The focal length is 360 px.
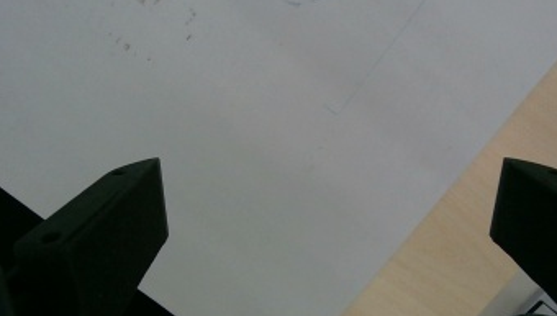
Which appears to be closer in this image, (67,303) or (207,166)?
(67,303)

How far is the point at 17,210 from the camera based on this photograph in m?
0.340

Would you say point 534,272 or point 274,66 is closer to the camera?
point 534,272

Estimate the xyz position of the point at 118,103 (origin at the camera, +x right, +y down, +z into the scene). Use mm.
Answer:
(-139, -47, 315)

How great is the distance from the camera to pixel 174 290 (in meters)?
0.328

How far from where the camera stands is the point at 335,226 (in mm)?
312

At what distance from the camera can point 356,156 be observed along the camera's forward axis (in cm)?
30.4

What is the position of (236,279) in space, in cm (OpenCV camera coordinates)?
(-3.7, 10.9, 32.3)

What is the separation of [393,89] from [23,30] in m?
0.324

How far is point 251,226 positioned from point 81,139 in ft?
0.555

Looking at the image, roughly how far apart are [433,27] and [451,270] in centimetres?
21.3

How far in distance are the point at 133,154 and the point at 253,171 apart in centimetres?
10.7

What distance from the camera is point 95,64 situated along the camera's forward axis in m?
0.314

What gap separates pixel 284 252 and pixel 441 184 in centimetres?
15.0

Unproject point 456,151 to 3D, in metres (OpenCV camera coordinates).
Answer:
(0.152, -0.006, 0.298)

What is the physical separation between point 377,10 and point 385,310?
26.2 cm

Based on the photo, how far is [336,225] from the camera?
31.2cm

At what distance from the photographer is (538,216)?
2.91 inches

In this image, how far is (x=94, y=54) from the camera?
0.313 metres

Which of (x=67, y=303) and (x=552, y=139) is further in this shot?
(x=552, y=139)

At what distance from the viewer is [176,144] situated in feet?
1.034
